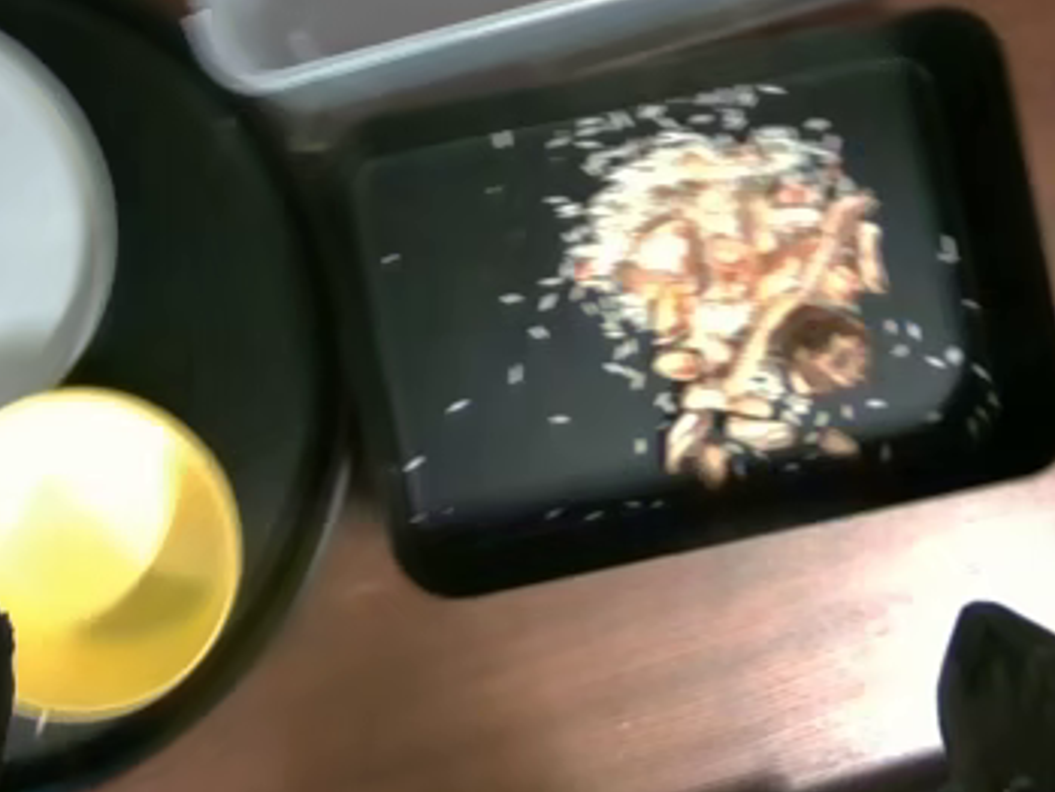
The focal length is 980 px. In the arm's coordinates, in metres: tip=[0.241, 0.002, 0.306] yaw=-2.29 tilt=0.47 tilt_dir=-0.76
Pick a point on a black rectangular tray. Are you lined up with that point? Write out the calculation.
Black rectangular tray: pixel (515, 418)
Spot straight below the gripper: (458, 404)
Gap right in the picture ≈ 0.024 m
Gap up in the picture ≈ -0.006 m
Picture right, in the arm's axes = (cos(yaw), sin(yaw)) = (cos(-2.29), sin(-2.29)) = (-0.659, -0.752)
Picture up, in the arm's axes = (-sin(yaw), cos(yaw)) = (0.752, -0.659)
Move = gap right · picture right + gap up · picture up = 0.024 · (-0.659, -0.752) + (-0.006) · (0.752, -0.659) = (-0.020, -0.014) m
Target = tip + move = (0.241, 0.002) + (-0.020, -0.014) = (0.221, -0.012) m
Distance to move = √((-0.020)² + (-0.014)²) = 0.024 m
Lined up (within 0.02 m)? 0.024 ≥ 0.02, so no
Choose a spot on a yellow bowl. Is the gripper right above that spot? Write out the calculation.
Yellow bowl: pixel (77, 524)
Spot straight below the gripper: (458, 404)
Gap right in the picture ≈ -0.155 m
Gap up in the picture ≈ -0.049 m
Picture right, in the arm's axes = (cos(yaw), sin(yaw)) = (cos(-2.29), sin(-2.29)) = (-0.659, -0.752)
Picture up, in the arm's axes = (-sin(yaw), cos(yaw)) = (0.752, -0.659)
Move = gap right · picture right + gap up · picture up = -0.155 · (-0.659, -0.752) + (-0.049) · (0.752, -0.659) = (0.065, 0.149) m
Target = tip + move = (0.241, 0.002) + (0.065, 0.149) = (0.306, 0.151) m
Distance to move = √(0.065² + 0.149²) = 0.163 m
Lined up (within 0.02 m)? 0.163 ≥ 0.02, so no
